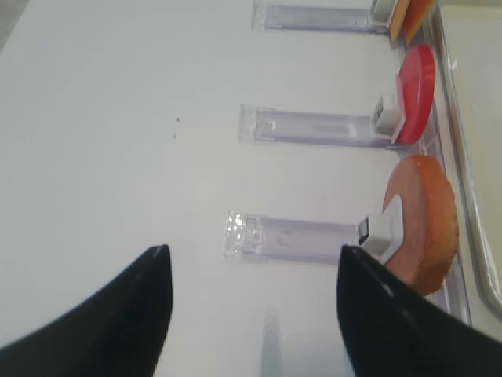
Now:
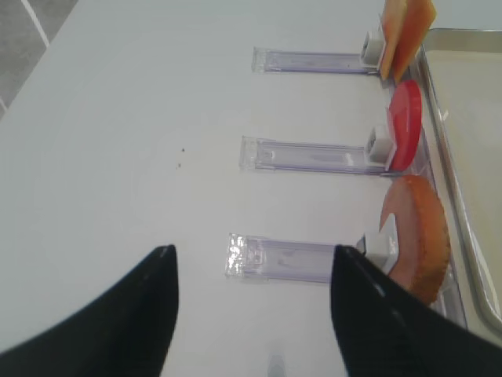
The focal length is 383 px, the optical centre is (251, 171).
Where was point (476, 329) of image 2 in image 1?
[477, 311]
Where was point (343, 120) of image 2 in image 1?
[348, 86]
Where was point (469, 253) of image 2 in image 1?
[476, 231]
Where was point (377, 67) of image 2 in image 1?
[387, 25]
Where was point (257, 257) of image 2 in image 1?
[256, 236]
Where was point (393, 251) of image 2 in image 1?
[397, 236]
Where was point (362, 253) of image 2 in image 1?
[365, 235]
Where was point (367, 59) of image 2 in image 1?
[376, 15]
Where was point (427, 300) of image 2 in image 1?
[430, 289]
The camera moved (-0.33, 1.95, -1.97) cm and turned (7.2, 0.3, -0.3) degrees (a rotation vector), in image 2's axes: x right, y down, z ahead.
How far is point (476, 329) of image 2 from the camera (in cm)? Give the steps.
Match in image 1: (477, 311)
Lens distortion: small
Without the rotation = (477, 311) rotated by (-7.2, -0.3, 0.3) degrees = (486, 369)
Parallax in y = 369 - 329 = 40 px
Pixels from centre = 369 - 171 = 198 px
Depth = (focal length × move down - pixels from centre × move ahead) / parallax = (383 × 1.95 - 198 × (-1.97)) / 40 = (746.85 - (-390.06)) / 40 = 1136.91 / 40 = 28.4 cm
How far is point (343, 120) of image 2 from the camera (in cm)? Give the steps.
Match in image 1: (348, 86)
Lens distortion: small
Without the rotation = (348, 86) rotated by (-7.2, -0.3, 0.3) degrees = (344, 136)
Parallax in y = 136 - 120 = 16 px
Pixels from centre = 136 - 171 = -35 px
Depth = (focal length × move down - pixels from centre × move ahead) / parallax = (383 × 1.95 - (-35) × (-1.97)) / 16 = (746.85 - 68.95) / 16 = 677.9 / 16 = 42.4 cm
